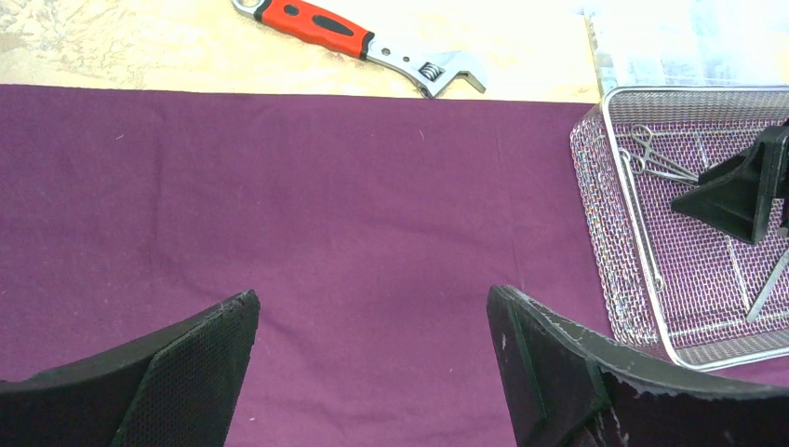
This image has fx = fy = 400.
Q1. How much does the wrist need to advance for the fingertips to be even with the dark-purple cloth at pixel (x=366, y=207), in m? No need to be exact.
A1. The dark-purple cloth at pixel (x=366, y=207): 0.17 m.

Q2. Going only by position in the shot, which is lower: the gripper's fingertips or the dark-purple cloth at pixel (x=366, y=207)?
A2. The gripper's fingertips are lower in the shot.

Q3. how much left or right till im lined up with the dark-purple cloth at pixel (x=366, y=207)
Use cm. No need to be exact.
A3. 2 cm to the left.

